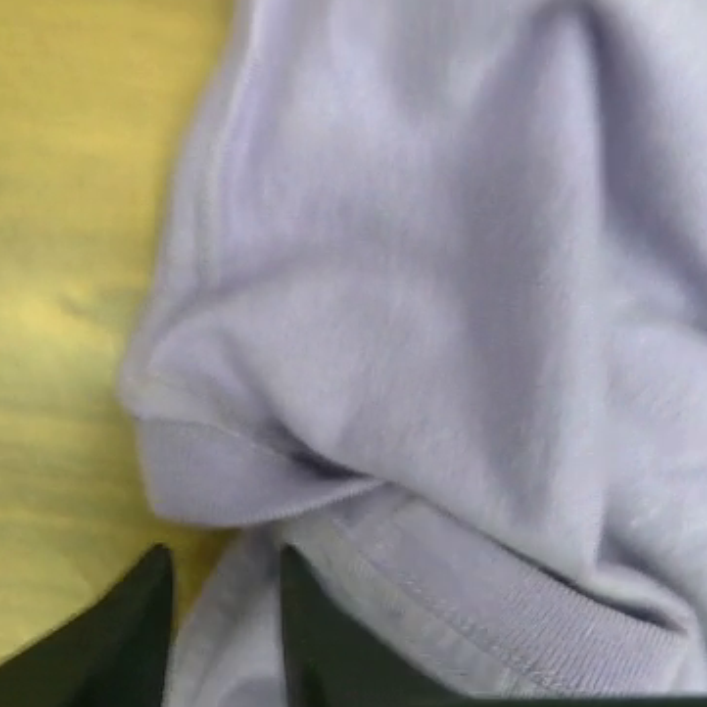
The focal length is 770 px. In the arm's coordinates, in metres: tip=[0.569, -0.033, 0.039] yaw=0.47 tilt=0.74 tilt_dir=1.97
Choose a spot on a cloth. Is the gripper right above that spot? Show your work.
Cloth: at (508, 329)
Where the gripper would land: (219, 547)
Gap right in the image ≈ 0.049 m
Gap up in the image ≈ 0.044 m
Image right, in the arm's axes = (cos(yaw), sin(yaw)) = (cos(0.47), sin(0.47)) = (0.892, 0.453)
Image up, in the arm's axes = (-sin(yaw), cos(yaw)) = (-0.453, 0.892)
Move = gap right × image right + gap up × image up = 0.049 × (0.892, 0.453) + 0.044 × (-0.453, 0.892) = (0.024, 0.061) m
Goal = tip + move = (0.569, -0.033) + (0.024, 0.061) = (0.593, 0.028) m
Distance to move = √(0.024² + 0.061²) = 0.066 m
Lined up (within 0.02 m)? 0.066 ≥ 0.02, so no
